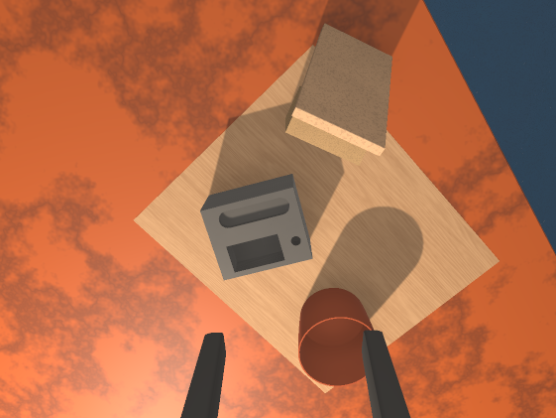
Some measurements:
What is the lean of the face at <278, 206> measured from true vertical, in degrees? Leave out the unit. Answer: 90
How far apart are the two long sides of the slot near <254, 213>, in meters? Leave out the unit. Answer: 0.023
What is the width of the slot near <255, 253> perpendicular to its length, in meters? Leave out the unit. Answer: 0.038
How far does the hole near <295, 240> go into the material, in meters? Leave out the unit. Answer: 0.014
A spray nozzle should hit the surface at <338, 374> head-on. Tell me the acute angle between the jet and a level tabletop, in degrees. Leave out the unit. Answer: 2
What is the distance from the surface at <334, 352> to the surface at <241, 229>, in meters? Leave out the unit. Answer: 0.263
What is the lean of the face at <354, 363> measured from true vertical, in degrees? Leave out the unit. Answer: 3
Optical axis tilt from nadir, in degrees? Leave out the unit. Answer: 18
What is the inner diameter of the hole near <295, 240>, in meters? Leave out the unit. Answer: 0.013
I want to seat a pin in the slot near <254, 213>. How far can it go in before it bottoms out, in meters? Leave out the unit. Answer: 0.008
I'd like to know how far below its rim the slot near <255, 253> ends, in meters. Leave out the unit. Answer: 0.032
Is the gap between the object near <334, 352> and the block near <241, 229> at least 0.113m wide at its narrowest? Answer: No.
